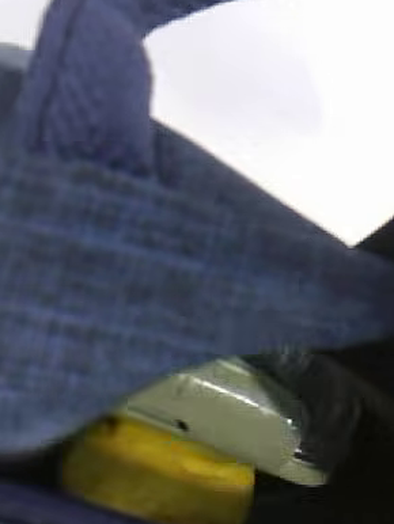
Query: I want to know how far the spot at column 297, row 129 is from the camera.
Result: Close to 0.321m.
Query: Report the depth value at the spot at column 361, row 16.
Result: Close to 0.327m.
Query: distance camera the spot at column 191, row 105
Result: 0.320m or so.
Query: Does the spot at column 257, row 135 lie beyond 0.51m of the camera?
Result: no
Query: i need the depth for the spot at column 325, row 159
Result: 0.321m, roughly.
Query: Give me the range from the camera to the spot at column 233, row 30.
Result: The depth is 0.324m.
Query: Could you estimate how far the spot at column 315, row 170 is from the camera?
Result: I'd estimate 0.320m.
